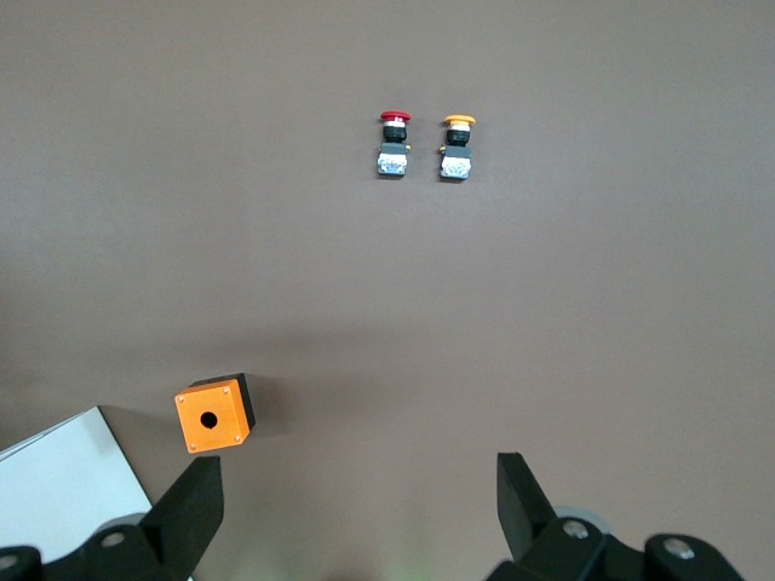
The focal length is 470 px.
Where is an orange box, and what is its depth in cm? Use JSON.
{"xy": [216, 416], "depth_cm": 60.0}
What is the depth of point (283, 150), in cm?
61.4
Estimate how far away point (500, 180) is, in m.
0.621
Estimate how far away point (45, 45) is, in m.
0.596
